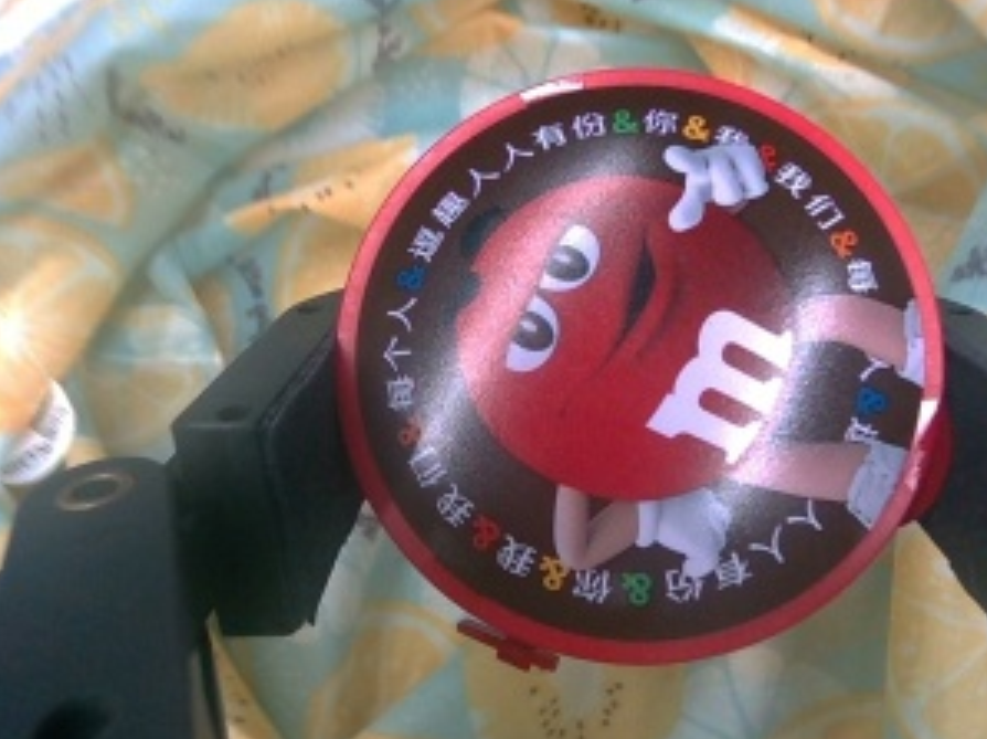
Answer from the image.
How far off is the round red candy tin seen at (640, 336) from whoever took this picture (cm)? roughly 8.5 centimetres
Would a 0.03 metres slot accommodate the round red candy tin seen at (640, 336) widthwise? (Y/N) N
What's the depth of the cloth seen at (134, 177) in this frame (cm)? roughly 16.1 centimetres
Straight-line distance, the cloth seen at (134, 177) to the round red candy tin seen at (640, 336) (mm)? roughly 137 millimetres
